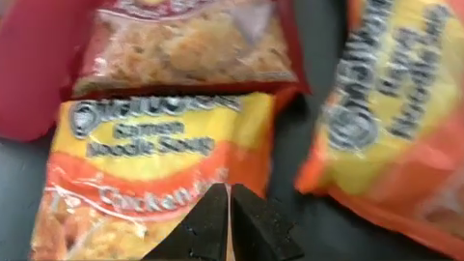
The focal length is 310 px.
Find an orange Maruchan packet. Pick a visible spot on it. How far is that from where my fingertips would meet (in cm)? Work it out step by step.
Where the fingertips would meet: at (228, 196), depth ~ 11.0 cm
Orange Maruchan packet: at (144, 149), depth ~ 15.2 cm
Ahead = object depth - fingertip depth = 15.2 - 11.0 = 4.2 cm
Right of the fingertips ~ -3.7 cm
Down from the fingertips ~ -1.6 cm
Distance = sqrt(ahead**2 + right**2 + down**2) = sqrt(4.2**2 + (-3.7)**2 + (-1.6)**2) = 5.8 cm
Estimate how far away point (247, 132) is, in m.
0.150
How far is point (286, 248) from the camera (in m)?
0.063
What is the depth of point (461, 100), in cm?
11.6
